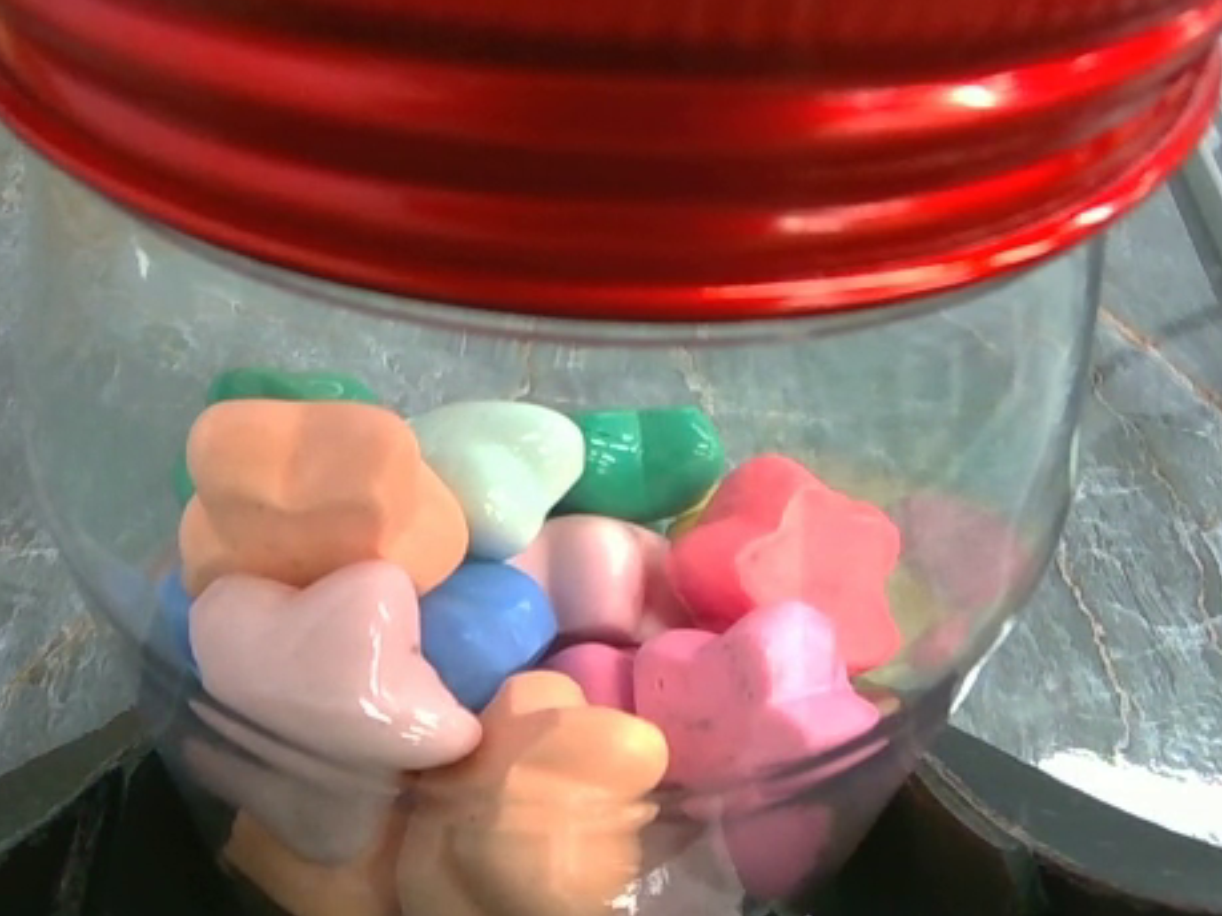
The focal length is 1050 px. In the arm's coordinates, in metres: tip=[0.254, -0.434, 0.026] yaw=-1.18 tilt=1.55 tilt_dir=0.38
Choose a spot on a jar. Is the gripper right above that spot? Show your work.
Jar: at (429, 587)
Spot straight below the gripper: (511, 719)
Gap right in the image ≈ -0.020 m
Gap up in the image ≈ -0.030 m (as if seen from straight overhead; perspective puts the point's pixel above the landing spot)
Image right, in the arm's axes = (cos(yaw), sin(yaw)) = (cos(-1.18), sin(-1.18)) = (0.381, -0.925)
Image up, in the arm's axes = (-sin(yaw), cos(yaw)) = (0.925, 0.381)
Move = gap right × image right + gap up × image up = -0.020 × (0.381, -0.925) + (-0.030) × (0.925, 0.381) = (-0.035, 0.007) m
Target = tip + move = (0.254, -0.434) + (-0.035, 0.007) = (0.219, -0.427) m
Distance to move = √((-0.035)² + 0.007²) = 0.036 m
Lined up (within 0.02 m)? 0.036 ≥ 0.02, so no
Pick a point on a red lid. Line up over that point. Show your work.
Red lid: at (555, 105)
Spot straight below the gripper: (511, 719)
Gap right in the image ≈ -0.018 m (as if seen from straight overhead; perspective puts the point's pixel right of the landing spot)
Gap up in the image ≈ -0.024 m (as if seen from straight overhead; perspective puts the point's pixel above the landing spot)
Image right, in the arm's axes = (cos(yaw), sin(yaw)) = (cos(-1.18), sin(-1.18)) = (0.381, -0.925)
Image up, in the arm's axes = (-sin(yaw), cos(yaw)) = (0.925, 0.381)
Move = gap right × image right + gap up × image up = -0.018 × (0.381, -0.925) + (-0.024) × (0.925, 0.381) = (-0.029, 0.008) m
Target = tip + move = (0.254, -0.434) + (-0.029, 0.008) = (0.225, -0.426) m
Distance to move = √((-0.029)² + 0.008²) = 0.030 m
Lined up before the move (within 0.02 m)? 0.030 ≥ 0.02, so no
